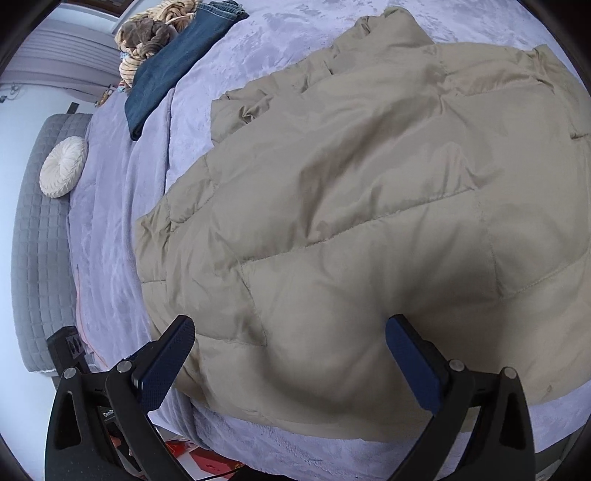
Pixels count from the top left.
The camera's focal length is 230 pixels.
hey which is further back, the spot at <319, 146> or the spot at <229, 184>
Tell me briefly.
Looks like the spot at <229, 184>.
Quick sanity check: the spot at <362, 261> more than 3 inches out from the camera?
yep
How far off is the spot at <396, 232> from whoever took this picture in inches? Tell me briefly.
About 3.9 inches from the camera.
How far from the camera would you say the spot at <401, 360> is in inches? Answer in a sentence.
The spot at <401, 360> sits about 3.3 inches away.
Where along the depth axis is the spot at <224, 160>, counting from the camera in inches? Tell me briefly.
About 6.2 inches.
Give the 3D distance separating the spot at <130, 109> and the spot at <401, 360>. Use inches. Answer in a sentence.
That's roughly 31.6 inches.
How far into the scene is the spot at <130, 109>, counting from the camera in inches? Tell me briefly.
Roughly 17.9 inches.
